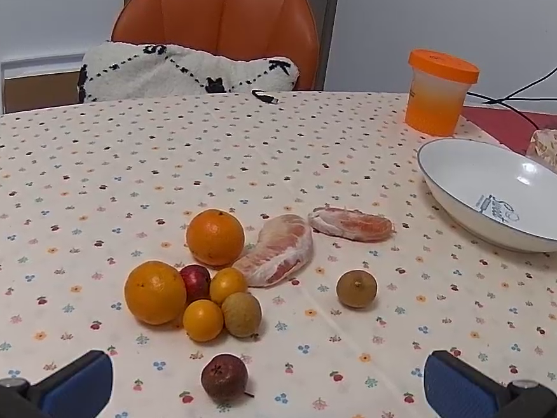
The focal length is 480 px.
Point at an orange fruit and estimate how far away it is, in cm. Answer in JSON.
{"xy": [153, 289], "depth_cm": 27.4}
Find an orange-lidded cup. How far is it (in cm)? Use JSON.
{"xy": [439, 86], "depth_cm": 58.5}
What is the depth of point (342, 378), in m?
0.272
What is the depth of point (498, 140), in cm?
65.9
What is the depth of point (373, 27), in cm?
163.7
